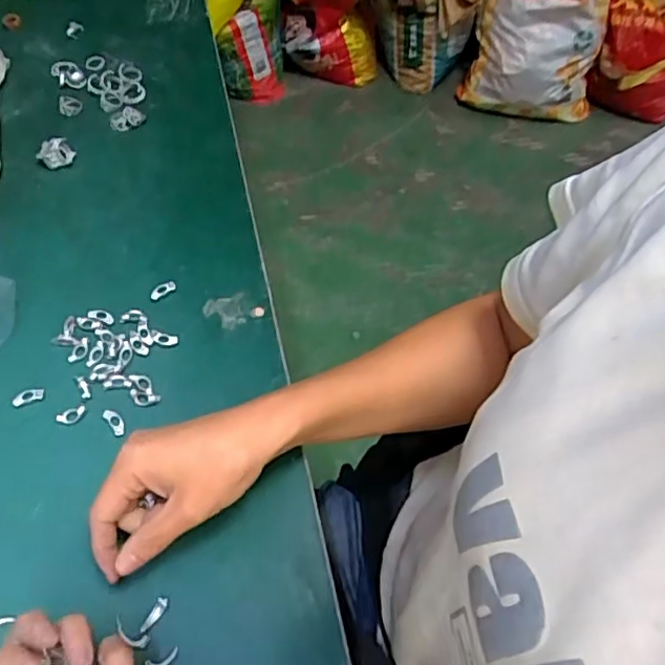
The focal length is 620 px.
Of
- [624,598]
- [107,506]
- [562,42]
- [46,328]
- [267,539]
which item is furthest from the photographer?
[562,42]

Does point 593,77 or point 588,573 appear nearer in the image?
point 588,573

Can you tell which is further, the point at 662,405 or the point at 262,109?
the point at 262,109

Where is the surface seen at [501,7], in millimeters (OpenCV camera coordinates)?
(442, -855, 1617)

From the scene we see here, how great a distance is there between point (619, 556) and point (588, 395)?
2.15 inches

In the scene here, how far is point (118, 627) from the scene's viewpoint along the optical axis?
0.361m

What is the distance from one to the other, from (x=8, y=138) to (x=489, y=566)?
0.543 metres

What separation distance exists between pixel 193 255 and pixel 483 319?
232 millimetres

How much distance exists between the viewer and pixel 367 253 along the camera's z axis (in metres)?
1.406

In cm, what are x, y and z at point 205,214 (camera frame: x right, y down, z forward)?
(-11.1, -10.3, 52.0)

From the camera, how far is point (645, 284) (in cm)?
24.0

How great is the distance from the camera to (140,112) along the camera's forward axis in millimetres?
568

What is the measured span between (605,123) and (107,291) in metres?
1.661

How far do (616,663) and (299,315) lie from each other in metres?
1.086

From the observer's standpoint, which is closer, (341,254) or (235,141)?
(235,141)

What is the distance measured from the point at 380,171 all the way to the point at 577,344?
56.83 inches

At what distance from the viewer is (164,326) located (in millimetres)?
459

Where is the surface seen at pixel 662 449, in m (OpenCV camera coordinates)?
(0.109, 0.038, 0.223)

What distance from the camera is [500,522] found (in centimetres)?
25.8

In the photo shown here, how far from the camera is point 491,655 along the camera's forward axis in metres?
0.259

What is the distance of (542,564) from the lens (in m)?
0.242

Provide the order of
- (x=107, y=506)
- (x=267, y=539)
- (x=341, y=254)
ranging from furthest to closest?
(x=341, y=254), (x=267, y=539), (x=107, y=506)

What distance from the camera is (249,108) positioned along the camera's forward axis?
1636 millimetres
